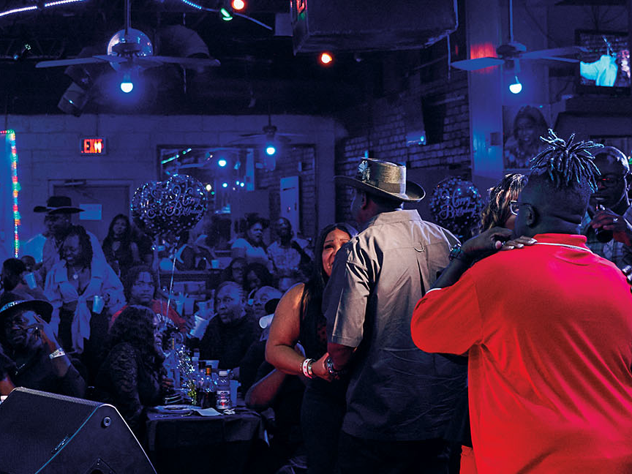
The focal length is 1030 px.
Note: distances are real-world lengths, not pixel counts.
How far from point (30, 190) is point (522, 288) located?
1347 cm

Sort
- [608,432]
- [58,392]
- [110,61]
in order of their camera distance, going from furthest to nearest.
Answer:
[110,61] → [58,392] → [608,432]

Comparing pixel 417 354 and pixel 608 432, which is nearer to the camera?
pixel 608 432

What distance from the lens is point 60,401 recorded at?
4.01m

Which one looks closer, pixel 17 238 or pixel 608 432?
pixel 608 432

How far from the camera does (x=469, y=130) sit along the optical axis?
1167cm

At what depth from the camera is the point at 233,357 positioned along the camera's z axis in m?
6.16

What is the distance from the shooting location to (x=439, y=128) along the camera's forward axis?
41.2 ft

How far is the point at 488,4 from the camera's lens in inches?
457

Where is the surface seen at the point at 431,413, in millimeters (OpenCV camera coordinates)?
(420, 639, 3932)

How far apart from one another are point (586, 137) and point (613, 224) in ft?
34.3

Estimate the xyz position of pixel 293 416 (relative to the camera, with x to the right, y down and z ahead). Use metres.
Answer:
(-0.12, 0.85, 5.10)

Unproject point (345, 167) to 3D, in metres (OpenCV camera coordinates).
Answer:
(0.44, -1.06, 15.59)

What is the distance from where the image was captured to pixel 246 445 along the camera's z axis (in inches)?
196

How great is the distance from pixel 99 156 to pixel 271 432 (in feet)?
36.6

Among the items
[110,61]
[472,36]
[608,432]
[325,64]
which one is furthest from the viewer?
[325,64]

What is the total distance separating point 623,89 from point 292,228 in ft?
18.5

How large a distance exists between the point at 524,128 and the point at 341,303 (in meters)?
7.38

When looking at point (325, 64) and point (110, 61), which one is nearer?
point (110, 61)

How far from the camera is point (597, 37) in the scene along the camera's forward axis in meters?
11.8

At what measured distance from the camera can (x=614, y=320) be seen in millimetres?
2646

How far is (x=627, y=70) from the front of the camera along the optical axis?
12073 millimetres

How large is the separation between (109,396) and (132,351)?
0.24 metres
